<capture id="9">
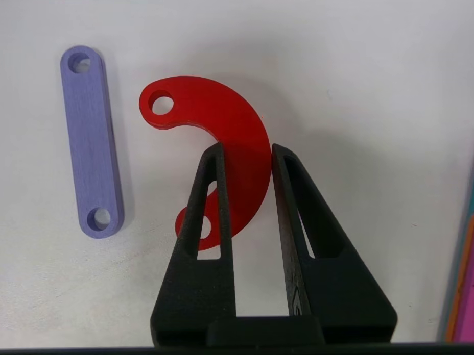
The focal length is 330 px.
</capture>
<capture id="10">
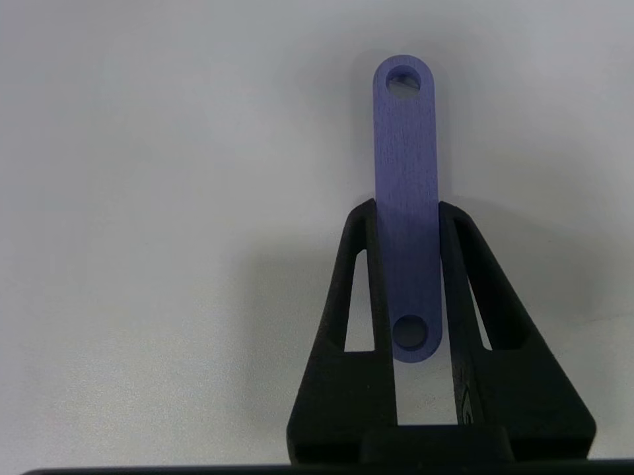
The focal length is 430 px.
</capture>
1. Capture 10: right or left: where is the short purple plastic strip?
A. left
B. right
B
